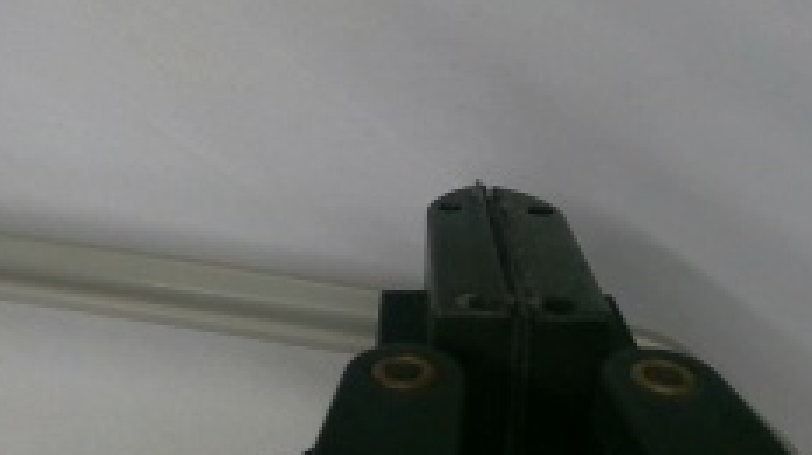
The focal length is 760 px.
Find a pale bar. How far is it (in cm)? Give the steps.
Position in the image: (19, 264)
Endpoints: (16, 299), (25, 240)
Span in the image = √((25 − 16)² + (299 − 240)²) = 60 px
Physical span ≈ 1.0 cm
Distance = focal length × physical span ÷ span in the image = 760 × 1.0 ÷ 60 = 12.7 cm
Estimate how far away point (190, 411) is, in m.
0.126
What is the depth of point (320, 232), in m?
0.133
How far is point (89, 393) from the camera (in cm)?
12.7
